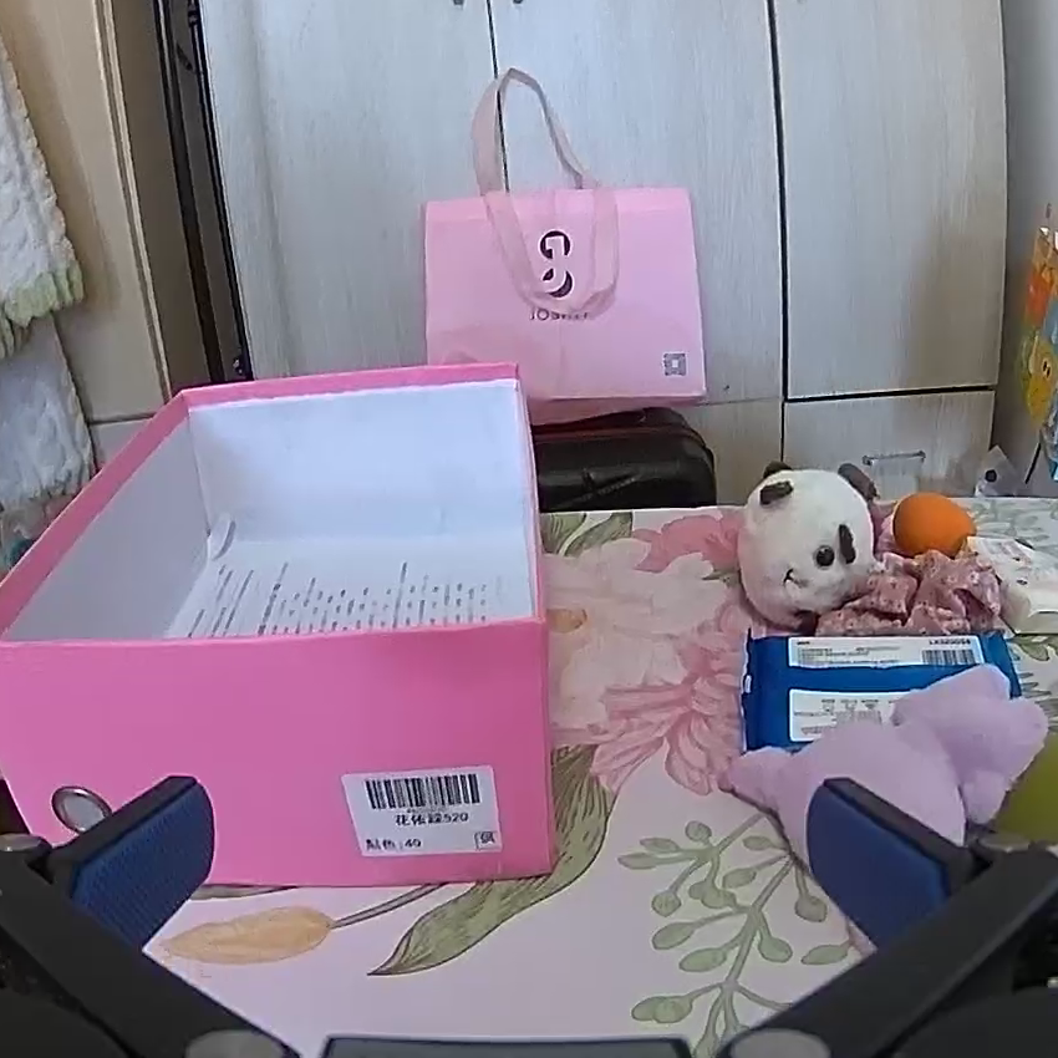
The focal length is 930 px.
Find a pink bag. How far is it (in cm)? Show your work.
Pixel: (576, 286)
Opposite edges: (426, 252), (692, 237)
Apparent size = √((692 - 426)² + (252 - 237)²) = 266 px
Actual size ≈ 30.8 cm
Distance from the camera = focal length · actual size / apparent size = 930 · 30.8 / 266 = 107.7 cm
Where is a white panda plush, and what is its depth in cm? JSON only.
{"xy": [804, 528], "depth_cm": 43.1}
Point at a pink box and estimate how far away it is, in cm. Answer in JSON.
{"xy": [293, 606], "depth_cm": 50.6}
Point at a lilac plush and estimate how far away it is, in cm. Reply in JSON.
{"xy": [950, 753], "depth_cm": 29.6}
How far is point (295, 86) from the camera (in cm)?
100.4
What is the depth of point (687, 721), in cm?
40.1
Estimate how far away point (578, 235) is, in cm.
102.1
